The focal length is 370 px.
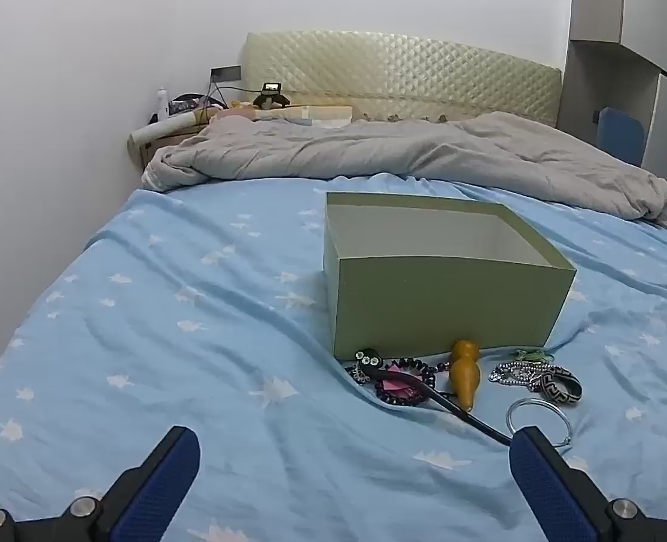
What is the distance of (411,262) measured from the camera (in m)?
0.30

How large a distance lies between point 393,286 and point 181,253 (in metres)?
0.35

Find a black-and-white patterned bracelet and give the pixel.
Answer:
(562, 387)

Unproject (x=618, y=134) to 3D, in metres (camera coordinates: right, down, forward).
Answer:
(1.415, -0.765, 1.359)

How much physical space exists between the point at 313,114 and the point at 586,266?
1.30 metres

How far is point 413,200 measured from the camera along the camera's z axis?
1.474 feet

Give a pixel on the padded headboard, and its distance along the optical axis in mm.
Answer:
[401, 73], 1681 mm

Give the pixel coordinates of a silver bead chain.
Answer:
(514,375)

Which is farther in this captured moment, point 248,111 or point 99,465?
point 248,111

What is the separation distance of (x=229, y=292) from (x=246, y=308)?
1.40 inches

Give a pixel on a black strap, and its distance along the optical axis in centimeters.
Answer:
[454,408], 27.4 centimeters

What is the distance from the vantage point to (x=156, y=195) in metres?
0.71

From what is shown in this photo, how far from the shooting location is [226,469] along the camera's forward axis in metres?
0.23

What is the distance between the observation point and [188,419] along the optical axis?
0.875 ft

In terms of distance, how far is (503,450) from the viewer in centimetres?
24.2

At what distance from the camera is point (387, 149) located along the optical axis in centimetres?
84.9

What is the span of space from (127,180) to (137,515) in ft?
5.51

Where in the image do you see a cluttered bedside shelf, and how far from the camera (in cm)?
(179, 115), 149.5 cm

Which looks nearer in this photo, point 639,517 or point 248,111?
point 639,517

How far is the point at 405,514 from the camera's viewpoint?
0.667 ft

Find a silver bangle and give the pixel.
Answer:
(538, 417)

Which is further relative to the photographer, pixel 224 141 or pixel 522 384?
pixel 224 141

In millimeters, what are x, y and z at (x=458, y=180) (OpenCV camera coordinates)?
(303, -231, 854)
